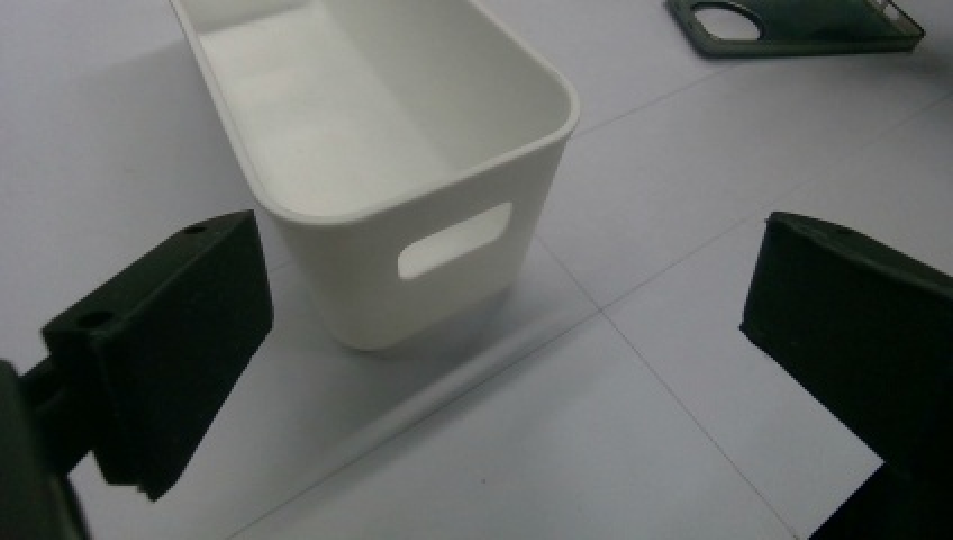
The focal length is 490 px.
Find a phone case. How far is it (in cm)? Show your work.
Pixel: (787, 21)
Endpoints: (679, 29), (920, 29)
Apparent size = 920 - 679 = 241 px
Physical size ≈ 17.9 cm
Distance from the camera = focal length × physical size / apparent size = 490 × 17.9 / 241 = 36.4 cm
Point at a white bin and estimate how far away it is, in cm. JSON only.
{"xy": [383, 147], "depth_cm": 26.0}
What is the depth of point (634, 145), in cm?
27.5
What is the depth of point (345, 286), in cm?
14.6
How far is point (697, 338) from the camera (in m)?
0.211
